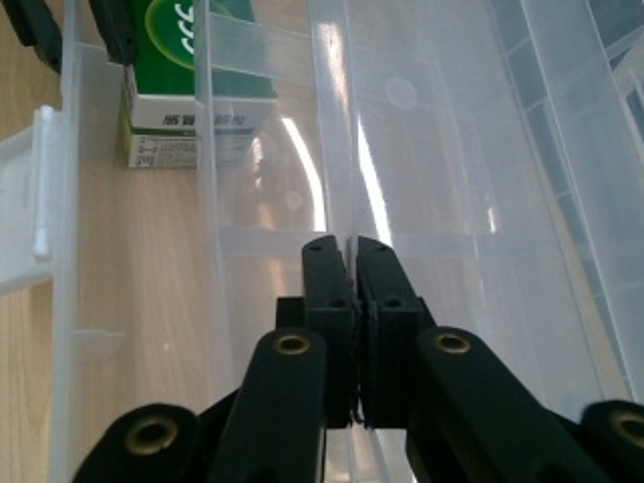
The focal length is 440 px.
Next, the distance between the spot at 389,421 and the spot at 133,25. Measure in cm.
24.3 centimeters.
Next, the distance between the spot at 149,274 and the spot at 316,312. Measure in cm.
21.1 centimeters.
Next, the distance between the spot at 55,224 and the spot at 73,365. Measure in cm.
5.3 centimeters.
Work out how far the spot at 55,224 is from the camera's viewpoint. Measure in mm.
162 millimeters.
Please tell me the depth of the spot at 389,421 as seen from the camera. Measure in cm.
8.3 centimeters.
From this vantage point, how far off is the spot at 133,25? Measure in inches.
9.2 inches.
